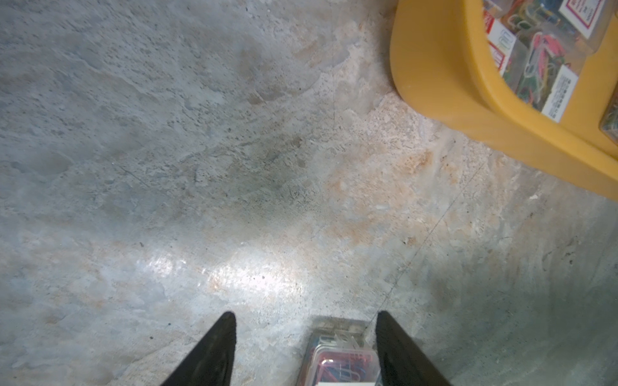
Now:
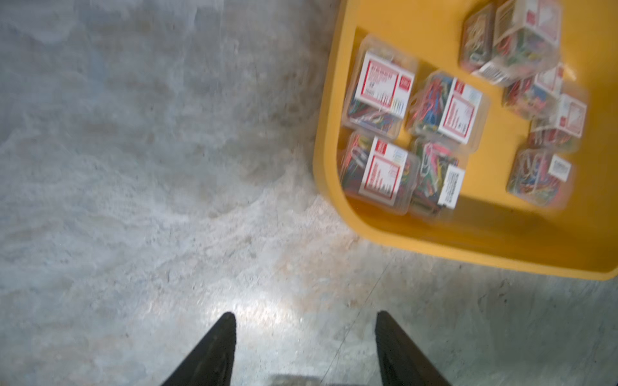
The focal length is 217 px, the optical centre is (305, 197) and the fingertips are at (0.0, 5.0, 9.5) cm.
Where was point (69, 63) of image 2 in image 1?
out of view
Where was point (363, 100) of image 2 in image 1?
out of view
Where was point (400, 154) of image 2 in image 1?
[507, 38]
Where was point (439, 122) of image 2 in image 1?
[561, 1]
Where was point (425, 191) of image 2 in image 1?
[525, 100]
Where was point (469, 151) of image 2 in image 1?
[587, 53]
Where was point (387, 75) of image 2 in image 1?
out of view
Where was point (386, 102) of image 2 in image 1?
out of view
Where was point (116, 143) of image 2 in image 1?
out of view
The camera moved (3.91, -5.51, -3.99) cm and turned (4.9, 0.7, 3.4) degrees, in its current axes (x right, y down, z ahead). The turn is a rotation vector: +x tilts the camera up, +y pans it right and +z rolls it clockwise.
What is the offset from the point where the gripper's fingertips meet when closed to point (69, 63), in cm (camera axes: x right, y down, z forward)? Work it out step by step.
Match in image 1: out of view, so can't triangulate
Depth by eye ≈ 14.2 cm
Right of the camera ≈ -15.5 cm
Down from the camera ≈ -8.2 cm
From the fingertips = (right, down, depth) − fingertips = (-15.5, -8.2, 14.2) − (0.0, 5.0, 9.5) = (-15.5, -13.2, 4.7) cm
Between the fingers? no
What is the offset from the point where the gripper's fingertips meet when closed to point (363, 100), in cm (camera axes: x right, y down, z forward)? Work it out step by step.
Match in image 1: out of view, so can't triangulate
Depth by eye ≈ 17.7 cm
Right of the camera ≈ 4.8 cm
Down from the camera ≈ -7.4 cm
From the fingertips = (right, down, depth) − fingertips = (4.8, -7.4, 17.7) − (0.0, 5.0, 9.5) = (4.8, -12.4, 8.2) cm
Between the fingers? no
